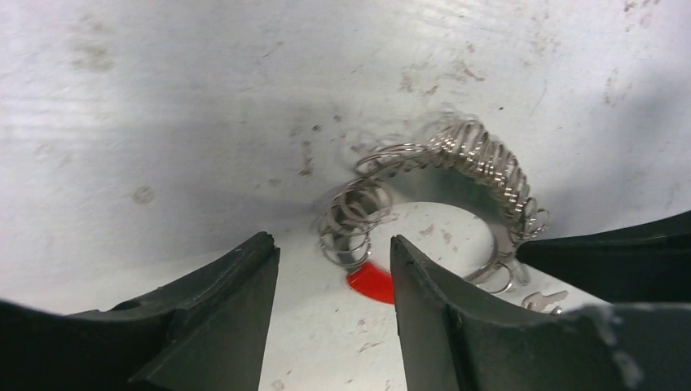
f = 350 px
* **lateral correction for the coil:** Right.
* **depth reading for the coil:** 168 millimeters.
